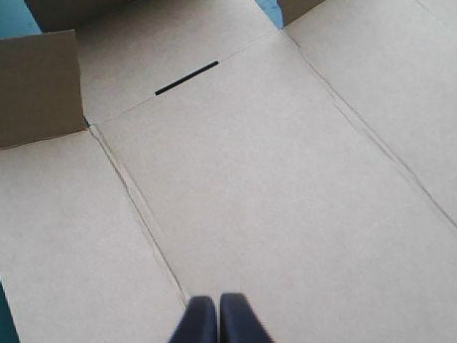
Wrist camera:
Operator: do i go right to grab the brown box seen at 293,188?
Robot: yes
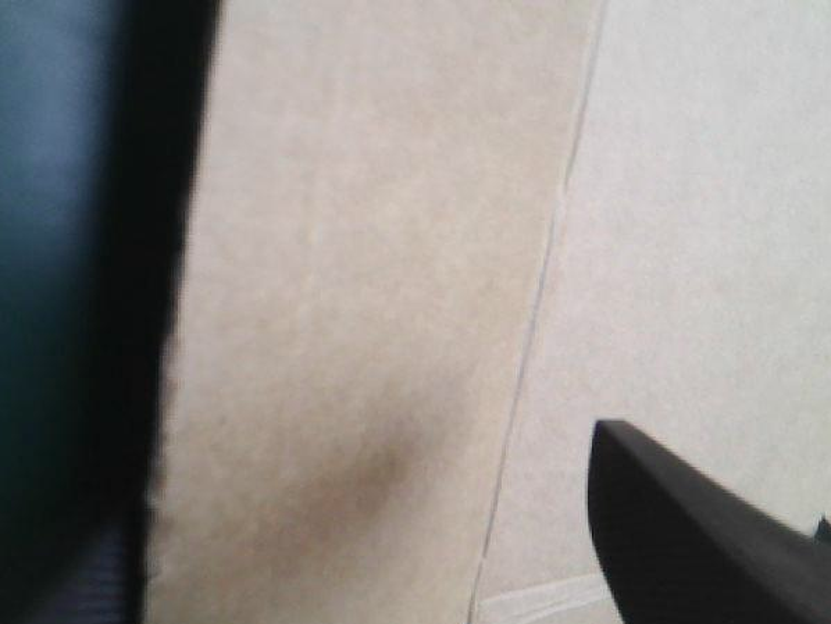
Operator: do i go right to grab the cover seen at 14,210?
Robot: no
